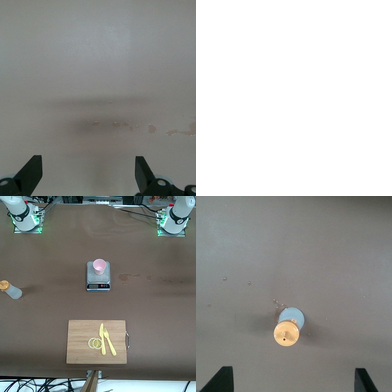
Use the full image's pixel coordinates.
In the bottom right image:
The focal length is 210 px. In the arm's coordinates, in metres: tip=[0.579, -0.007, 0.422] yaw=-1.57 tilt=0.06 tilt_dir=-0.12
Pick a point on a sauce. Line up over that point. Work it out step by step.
Sauce: at (286, 328)
Where the gripper would land: (303, 309)
Gap right in the image ≈ -0.032 m
Gap up in the image ≈ -0.023 m
Image right, in the arm's axes = (cos(yaw), sin(yaw)) = (cos(-1.57), sin(-1.57)) = (0.001, -1.000)
Image up, in the arm's axes = (-sin(yaw), cos(yaw)) = (1.000, 0.001)
Move = gap right × image right + gap up × image up = -0.032 × (0.001, -1.000) + (-0.023) × (1.000, 0.001) = (-0.023, 0.032) m
Target = tip + move = (0.579, -0.007) + (-0.023, 0.032) = (0.556, 0.025) m
Length of the move = √((-0.023)² + 0.032²) = 0.039 m
Already lined up (within 0.02 m)? 0.039 ≥ 0.02, so no
